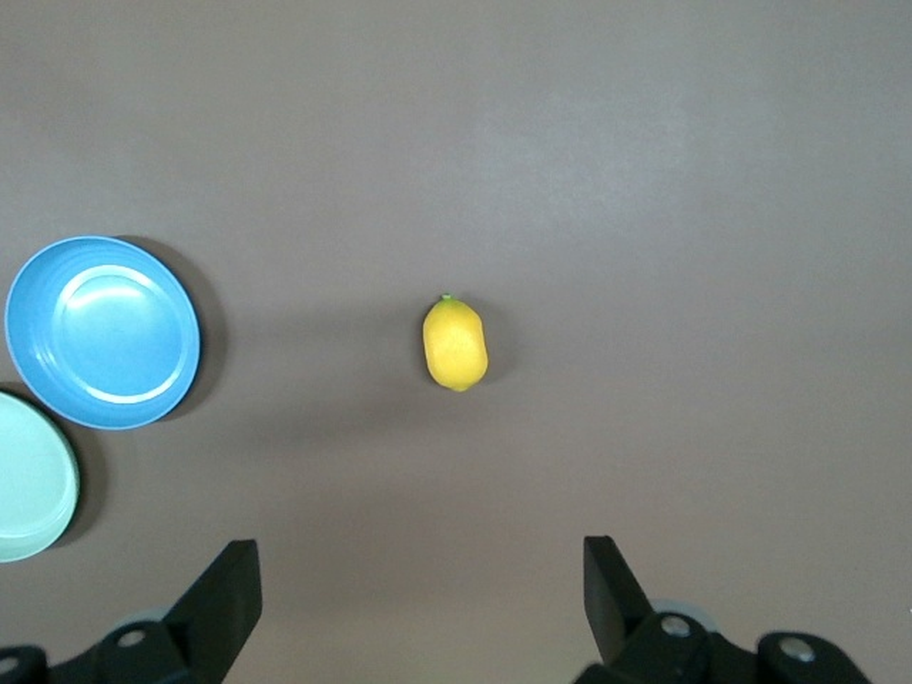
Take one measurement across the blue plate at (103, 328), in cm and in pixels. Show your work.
True span: about 19.6 cm
Opposite edges: (102, 237), (102, 428)
Span in pixels = 428 - 237 = 191 px
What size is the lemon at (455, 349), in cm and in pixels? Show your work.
True span: about 9.4 cm
Opposite edges: (446, 294), (462, 391)
Span in pixels = sqrt((462 - 446)^2 + (391 - 294)^2) = 98 px
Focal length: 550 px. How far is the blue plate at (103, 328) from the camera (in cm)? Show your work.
Distance from the camera = focal length * true span / span in pixels = 550 * 19.6 / 191 = 56.4 cm
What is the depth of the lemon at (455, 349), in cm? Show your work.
Distance from the camera = focal length * true span / span in pixels = 550 * 9.4 / 98 = 52.8 cm
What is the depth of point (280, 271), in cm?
55.5
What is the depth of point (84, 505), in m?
0.613
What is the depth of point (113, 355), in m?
0.569
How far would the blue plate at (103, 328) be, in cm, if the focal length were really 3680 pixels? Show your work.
Distance from the camera = focal length * true span / span in pixels = 3680 * 19.6 / 191 = 377.6 cm
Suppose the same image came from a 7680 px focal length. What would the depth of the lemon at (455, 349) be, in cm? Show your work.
Distance from the camera = focal length * true span / span in pixels = 7680 * 9.4 / 98 = 736.7 cm
